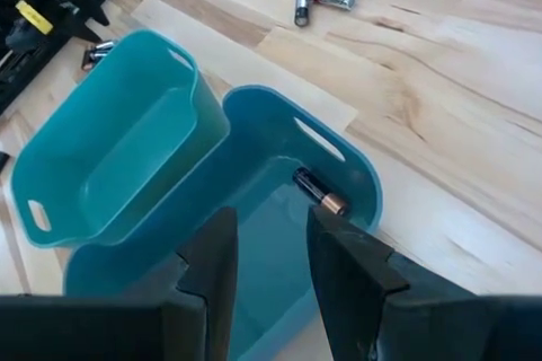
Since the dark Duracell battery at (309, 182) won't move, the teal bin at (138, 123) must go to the right in the image to meet it.
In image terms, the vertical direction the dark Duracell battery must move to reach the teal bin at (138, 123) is up.
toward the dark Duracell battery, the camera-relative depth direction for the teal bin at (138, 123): closer
